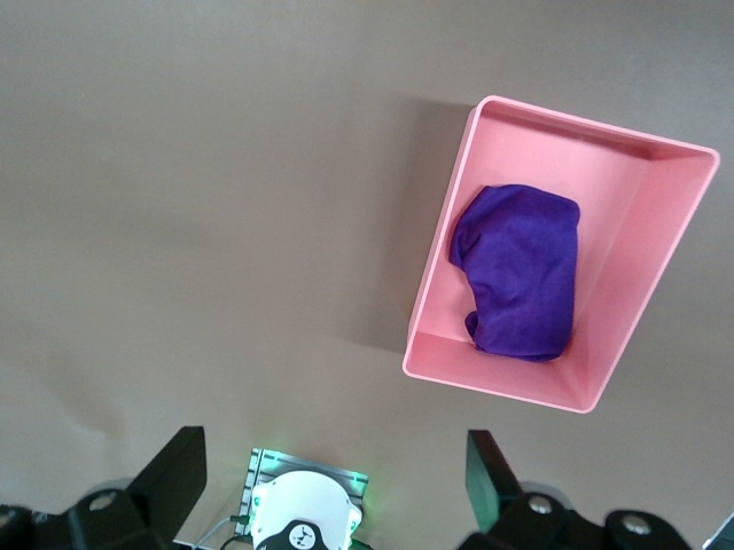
In this wrist-camera shot, is the pink bin at <638, 183> to the right or the left of the purple cloth at <513, 243>? -> Right.
Is the purple cloth at <513, 243> too wide relative to a 20 centimeters gripper opening? -> Nope.
